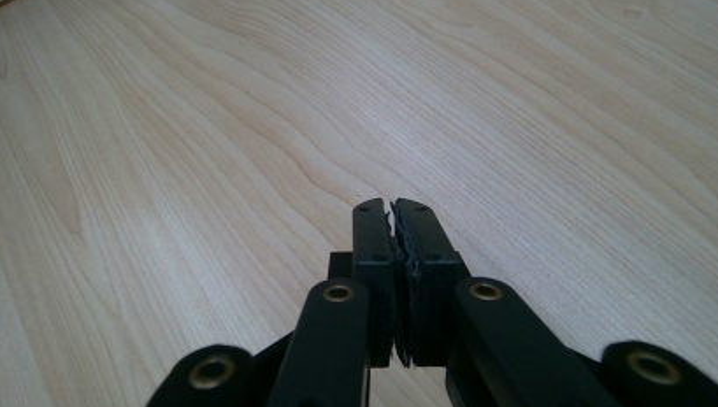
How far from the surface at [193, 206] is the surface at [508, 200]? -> about 15.0 centimeters
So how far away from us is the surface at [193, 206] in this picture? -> about 18.9 centimeters
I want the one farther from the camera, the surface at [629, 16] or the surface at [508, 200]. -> the surface at [629, 16]
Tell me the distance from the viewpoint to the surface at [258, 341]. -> about 15.9 centimeters
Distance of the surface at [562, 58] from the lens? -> about 20.0 centimeters
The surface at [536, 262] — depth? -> about 15.9 centimeters
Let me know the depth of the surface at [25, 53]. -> about 25.2 centimeters
